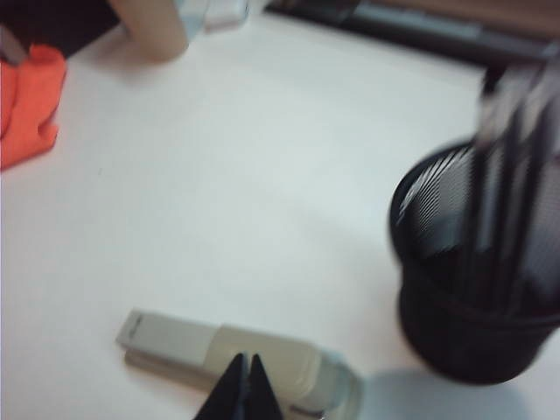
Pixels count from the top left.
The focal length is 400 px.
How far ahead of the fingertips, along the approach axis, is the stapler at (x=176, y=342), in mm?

96 mm

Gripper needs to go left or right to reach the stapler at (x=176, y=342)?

left

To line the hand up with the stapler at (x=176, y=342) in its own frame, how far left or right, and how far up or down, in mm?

left by 57 mm and down by 108 mm

